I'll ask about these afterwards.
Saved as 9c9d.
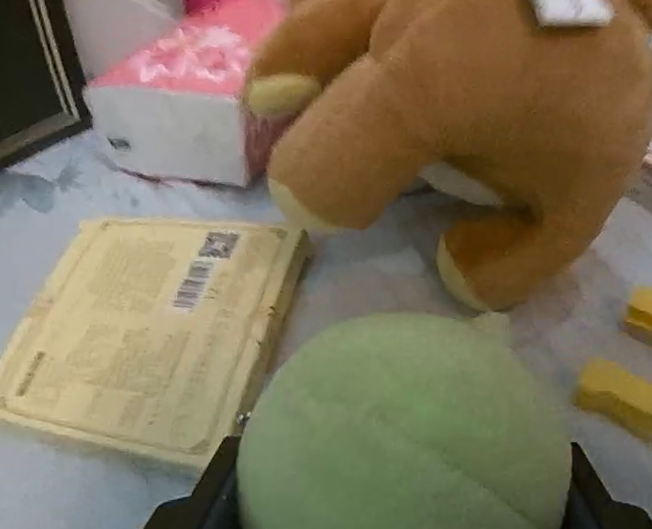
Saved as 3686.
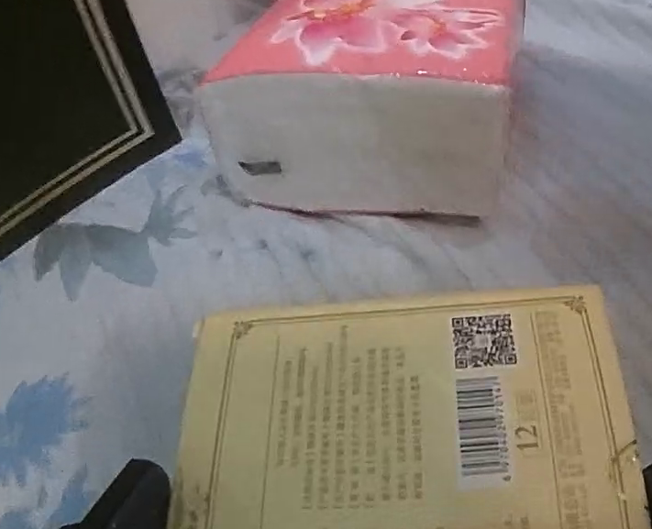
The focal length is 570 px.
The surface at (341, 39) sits 5.7 in from the camera.
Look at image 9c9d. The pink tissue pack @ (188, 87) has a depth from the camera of 8.7 in.
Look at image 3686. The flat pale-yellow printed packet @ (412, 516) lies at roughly 3.9 in from the camera.
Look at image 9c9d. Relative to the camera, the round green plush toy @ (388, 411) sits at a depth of 3.5 in.
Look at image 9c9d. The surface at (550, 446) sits 3.5 in from the camera.
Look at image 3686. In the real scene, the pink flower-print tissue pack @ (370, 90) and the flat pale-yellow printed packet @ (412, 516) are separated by 4.0 in, point to point.
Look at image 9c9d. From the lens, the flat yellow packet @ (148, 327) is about 7.3 in away.
